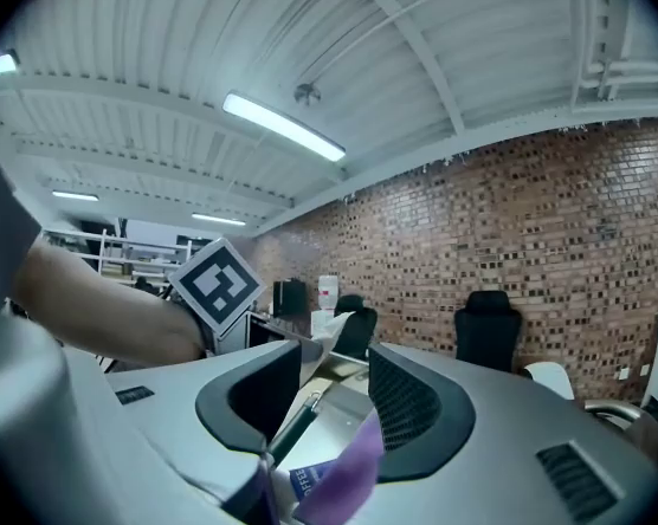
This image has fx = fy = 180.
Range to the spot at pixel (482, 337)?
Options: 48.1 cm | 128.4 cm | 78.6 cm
128.4 cm

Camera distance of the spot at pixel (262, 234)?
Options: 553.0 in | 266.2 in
266.2 in

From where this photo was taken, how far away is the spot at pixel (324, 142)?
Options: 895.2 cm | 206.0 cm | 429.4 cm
206.0 cm

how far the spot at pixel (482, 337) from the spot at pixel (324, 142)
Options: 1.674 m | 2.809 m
2.809 m

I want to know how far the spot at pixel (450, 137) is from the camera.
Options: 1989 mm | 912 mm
1989 mm

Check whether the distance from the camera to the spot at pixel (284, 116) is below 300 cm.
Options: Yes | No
Yes

